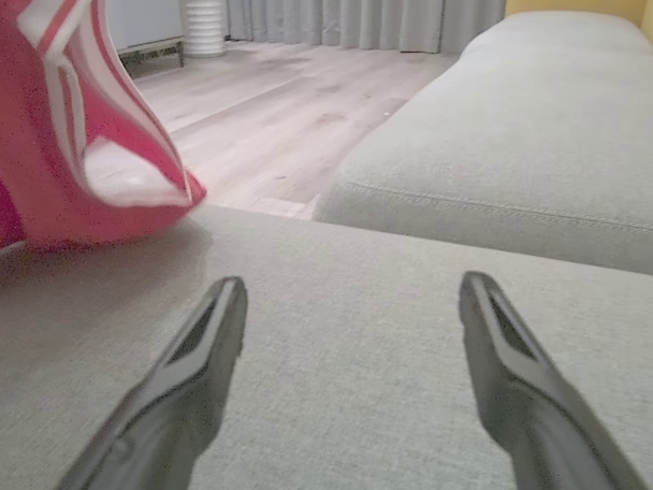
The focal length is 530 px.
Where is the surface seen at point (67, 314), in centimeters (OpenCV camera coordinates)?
(-14.6, 3.9, 30.3)

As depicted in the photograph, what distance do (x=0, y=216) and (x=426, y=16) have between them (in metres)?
3.707

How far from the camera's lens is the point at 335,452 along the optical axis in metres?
0.211

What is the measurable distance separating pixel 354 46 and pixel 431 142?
343.5 cm

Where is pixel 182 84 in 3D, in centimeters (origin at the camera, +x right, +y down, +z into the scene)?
(-73.4, -81.6, 272.7)

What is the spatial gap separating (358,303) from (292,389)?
7.9 centimetres

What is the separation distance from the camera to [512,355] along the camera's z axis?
0.272 feet

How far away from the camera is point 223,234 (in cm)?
39.9

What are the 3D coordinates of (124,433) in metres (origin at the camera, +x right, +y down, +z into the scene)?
(-0.027, 0.025, 0.070)

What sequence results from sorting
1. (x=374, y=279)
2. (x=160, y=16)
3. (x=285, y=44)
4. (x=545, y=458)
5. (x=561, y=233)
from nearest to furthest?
(x=545, y=458)
(x=374, y=279)
(x=561, y=233)
(x=160, y=16)
(x=285, y=44)

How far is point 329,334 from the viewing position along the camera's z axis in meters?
0.278

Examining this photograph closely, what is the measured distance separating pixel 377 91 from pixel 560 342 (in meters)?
2.433

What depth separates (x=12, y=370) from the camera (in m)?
0.263

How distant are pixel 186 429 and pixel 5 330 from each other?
264 mm

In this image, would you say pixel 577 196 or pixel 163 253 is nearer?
pixel 163 253

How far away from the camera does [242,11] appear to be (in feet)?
13.205

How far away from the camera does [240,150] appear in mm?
1765

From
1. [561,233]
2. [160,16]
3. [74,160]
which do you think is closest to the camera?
[74,160]

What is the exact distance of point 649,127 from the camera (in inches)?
26.95

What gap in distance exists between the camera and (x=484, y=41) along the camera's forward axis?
164.0cm

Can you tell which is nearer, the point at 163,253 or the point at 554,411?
the point at 554,411

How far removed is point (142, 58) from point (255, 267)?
3.492 metres
